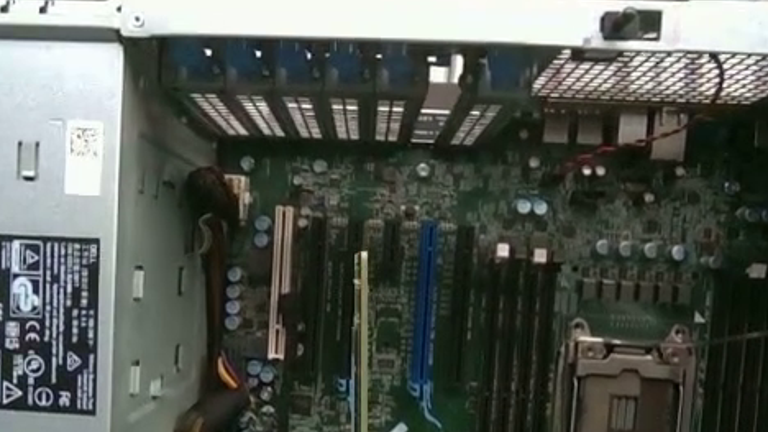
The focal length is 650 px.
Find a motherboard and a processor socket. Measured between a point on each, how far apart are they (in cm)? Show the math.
Motherboard: pixel (581, 321), depth ≈ 36.3 cm
Processor socket: pixel (626, 391), depth ≈ 36.1 cm
Difference across the image ≈ 4.6 cm
Depth difference = 36.3 − 36.1 = 0.2 cm
Distance = √(difference across the image² + depth difference²) = √(4.6² + 0.2²) = 4.6 cm
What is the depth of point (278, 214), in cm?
35.8
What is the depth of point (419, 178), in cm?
36.6
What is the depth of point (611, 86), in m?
0.302
